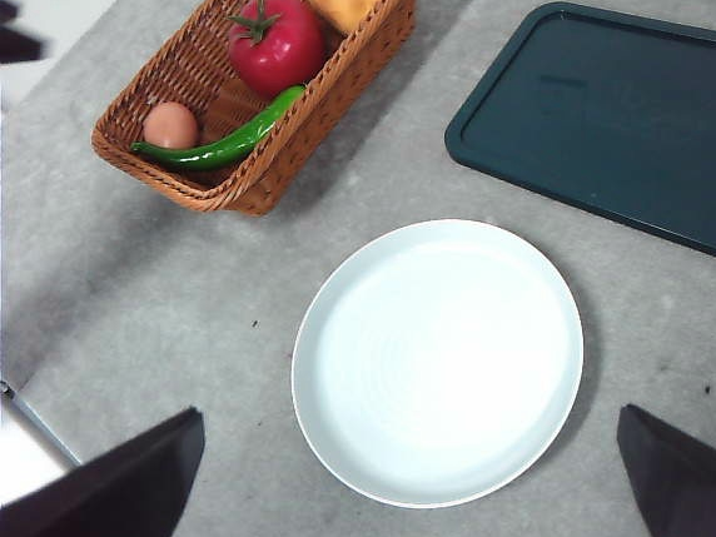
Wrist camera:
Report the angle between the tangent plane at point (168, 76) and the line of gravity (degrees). 8°
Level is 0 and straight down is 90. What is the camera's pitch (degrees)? 53°
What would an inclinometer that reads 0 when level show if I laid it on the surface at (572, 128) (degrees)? 1°
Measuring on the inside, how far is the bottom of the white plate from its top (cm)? 1.4 cm
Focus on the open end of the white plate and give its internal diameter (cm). 17.7 cm
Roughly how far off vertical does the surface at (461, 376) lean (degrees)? 90°
